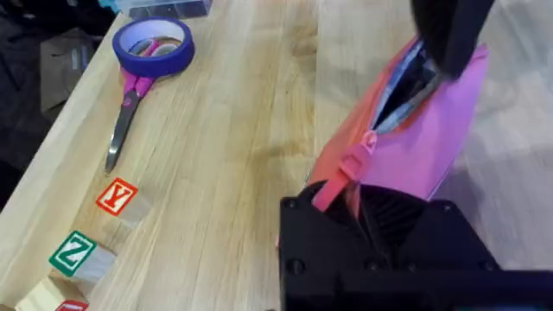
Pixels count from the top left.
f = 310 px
**How long is the block at pixel (x=83, y=260) in actual size?**
roughly 4 centimetres

**Compute the depth of the purple-handled scissors in camera coordinates.**
roughly 39 centimetres

**How much is the width of the blue tape roll?**
roughly 9 centimetres

